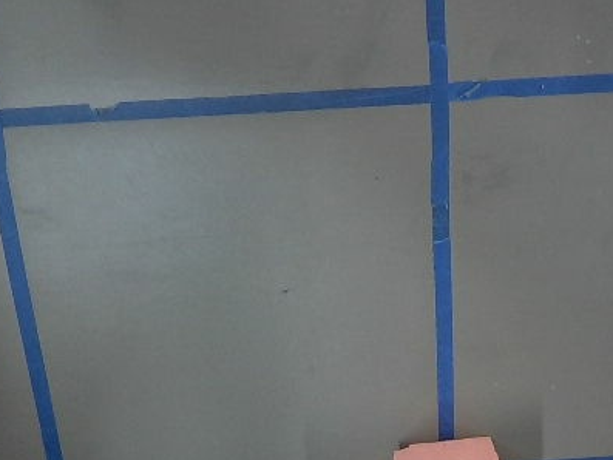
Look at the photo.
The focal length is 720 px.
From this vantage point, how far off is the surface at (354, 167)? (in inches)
15.7 in

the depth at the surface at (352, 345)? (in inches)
16.8 in

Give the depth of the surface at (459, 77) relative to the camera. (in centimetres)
38.2 cm

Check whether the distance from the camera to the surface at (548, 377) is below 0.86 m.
yes

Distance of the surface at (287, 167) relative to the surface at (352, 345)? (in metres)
0.113 m

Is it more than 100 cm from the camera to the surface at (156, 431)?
no

